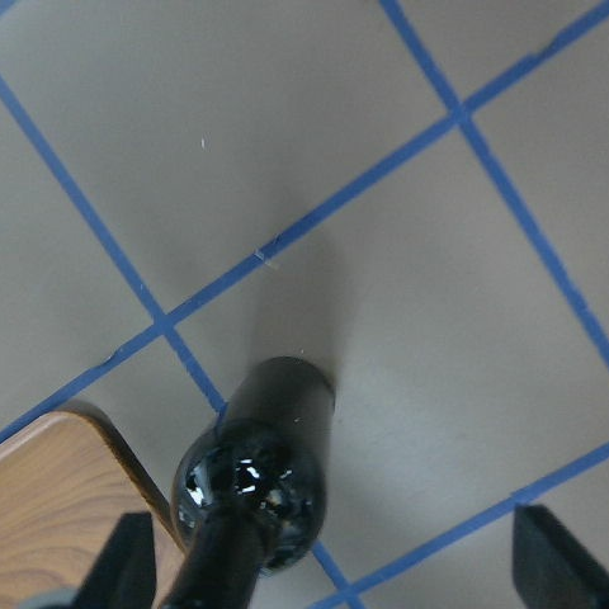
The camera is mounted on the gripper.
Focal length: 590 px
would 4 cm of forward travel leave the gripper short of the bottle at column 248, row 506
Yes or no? Yes.
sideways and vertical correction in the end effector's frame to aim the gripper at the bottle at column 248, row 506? 2.7 cm to the left / 3.4 cm down.
